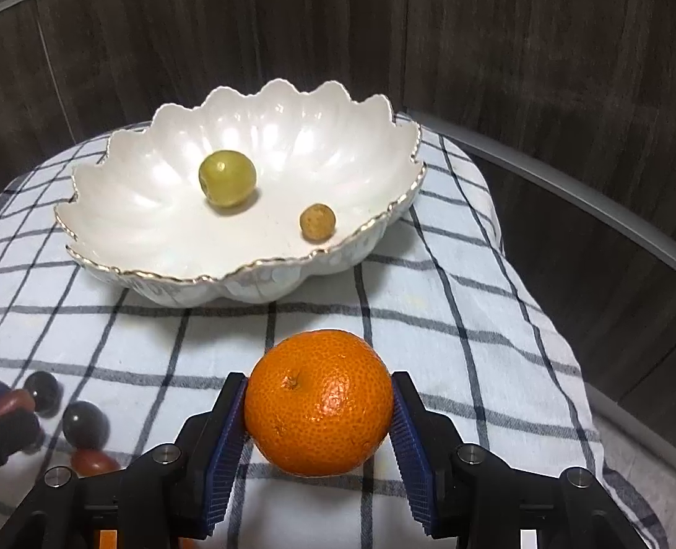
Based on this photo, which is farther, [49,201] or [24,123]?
[24,123]

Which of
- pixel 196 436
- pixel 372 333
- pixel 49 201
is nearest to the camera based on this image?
pixel 196 436

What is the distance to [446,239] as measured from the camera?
0.282m

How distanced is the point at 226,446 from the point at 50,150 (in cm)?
69.5

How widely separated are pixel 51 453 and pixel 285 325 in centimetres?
17.2

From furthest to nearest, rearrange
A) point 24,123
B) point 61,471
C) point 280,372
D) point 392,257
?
point 24,123
point 392,257
point 280,372
point 61,471

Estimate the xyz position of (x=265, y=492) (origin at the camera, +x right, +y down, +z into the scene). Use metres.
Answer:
(-0.034, 0.106, 0.161)

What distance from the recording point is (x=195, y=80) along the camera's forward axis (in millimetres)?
669

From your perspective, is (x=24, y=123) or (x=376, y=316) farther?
(x=24, y=123)

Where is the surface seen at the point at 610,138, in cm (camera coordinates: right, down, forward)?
(35.5, -17.6, 37.8)

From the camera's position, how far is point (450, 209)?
1.015 ft

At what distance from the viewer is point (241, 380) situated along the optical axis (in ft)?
0.366

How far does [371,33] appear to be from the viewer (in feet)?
1.765

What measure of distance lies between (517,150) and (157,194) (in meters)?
0.478

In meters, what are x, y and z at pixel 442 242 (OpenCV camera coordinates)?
(0.079, -0.024, 0.280)

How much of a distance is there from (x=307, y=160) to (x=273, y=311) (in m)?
0.175

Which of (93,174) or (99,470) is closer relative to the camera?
(99,470)

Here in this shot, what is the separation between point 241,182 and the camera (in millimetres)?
289

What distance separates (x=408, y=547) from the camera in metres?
0.139

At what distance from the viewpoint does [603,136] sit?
1.262 feet

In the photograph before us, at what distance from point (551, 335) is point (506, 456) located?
0.309ft

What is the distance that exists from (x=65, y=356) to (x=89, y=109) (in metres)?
0.544

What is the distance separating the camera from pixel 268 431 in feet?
0.320
